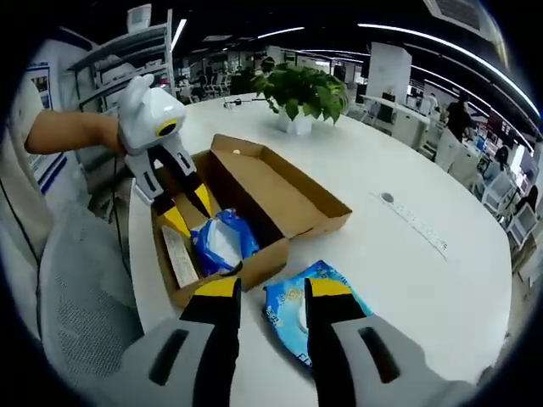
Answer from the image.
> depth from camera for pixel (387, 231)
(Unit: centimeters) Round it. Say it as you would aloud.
Thirty-two centimetres
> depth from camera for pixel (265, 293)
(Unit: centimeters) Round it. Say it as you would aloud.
Twenty-four centimetres
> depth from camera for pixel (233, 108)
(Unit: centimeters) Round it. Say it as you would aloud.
One hundred six centimetres
